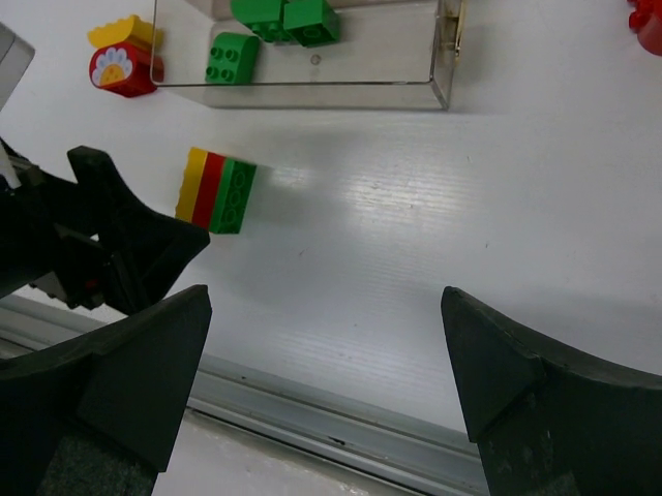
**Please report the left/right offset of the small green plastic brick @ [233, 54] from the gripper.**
82 millimetres to the left

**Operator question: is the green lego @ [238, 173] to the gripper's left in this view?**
yes

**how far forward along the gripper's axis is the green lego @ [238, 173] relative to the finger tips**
around 179 millimetres

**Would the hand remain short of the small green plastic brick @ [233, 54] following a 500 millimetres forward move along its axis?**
no

